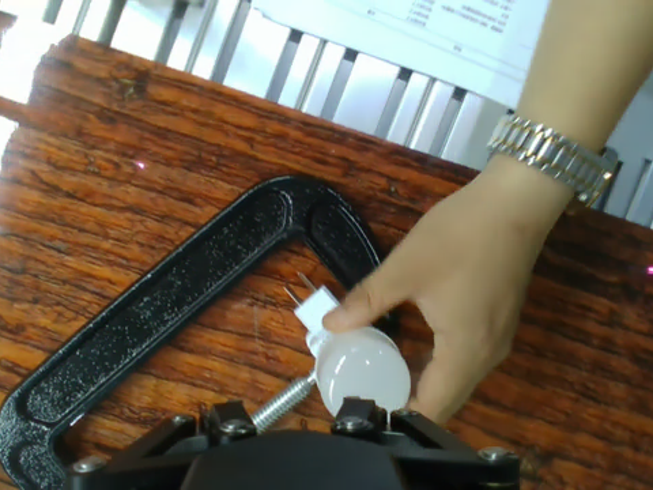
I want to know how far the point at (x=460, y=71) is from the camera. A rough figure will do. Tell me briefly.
420 mm, roughly.
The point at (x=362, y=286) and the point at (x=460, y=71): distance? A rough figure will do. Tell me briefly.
Looks like 176 mm.
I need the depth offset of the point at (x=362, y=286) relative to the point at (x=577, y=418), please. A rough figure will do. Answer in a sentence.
Depth difference is -98 mm.
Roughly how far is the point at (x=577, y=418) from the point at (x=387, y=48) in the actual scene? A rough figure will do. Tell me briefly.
288 mm or so.
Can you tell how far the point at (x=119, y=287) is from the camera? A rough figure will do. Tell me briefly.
Maybe 418 mm.
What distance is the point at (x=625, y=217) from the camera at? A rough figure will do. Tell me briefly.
Estimated at 434 mm.
